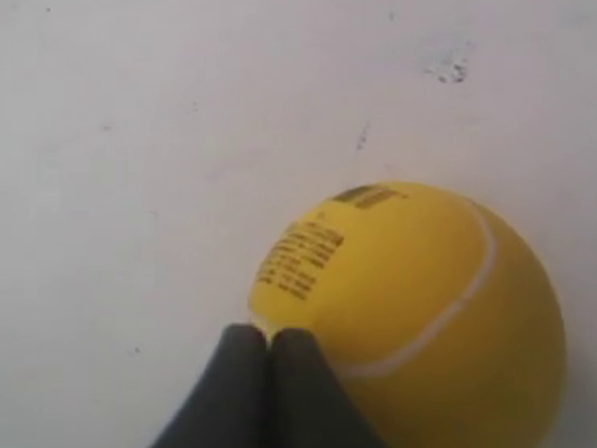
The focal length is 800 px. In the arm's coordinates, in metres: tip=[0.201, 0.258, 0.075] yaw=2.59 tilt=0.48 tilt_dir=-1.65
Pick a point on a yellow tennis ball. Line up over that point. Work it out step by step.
Yellow tennis ball: at (427, 304)
Spot straight below the gripper: (326, 335)
Error right in the picture: about 0.024 m
Error up in the picture: about 0.013 m
Picture right, in the arm's axes = (cos(yaw), sin(yaw)) = (cos(2.59), sin(2.59)) = (-0.852, 0.524)
Picture up, in the arm's axes = (-sin(yaw), cos(yaw)) = (-0.524, -0.852)
Move = error right * picture right + error up * picture up = 0.024 * (-0.852, 0.524) + 0.013 * (-0.524, -0.852) = (-0.027, 0.002) m
Goal = tip + move = (0.201, 0.258) + (-0.027, 0.002) = (0.174, 0.260) m
Distance to move = sqrt((-0.027)^2 + 0.002^2) = 0.027 m
Lined up before the move (within 0.02 m)? 0.027 >= 0.02, so no
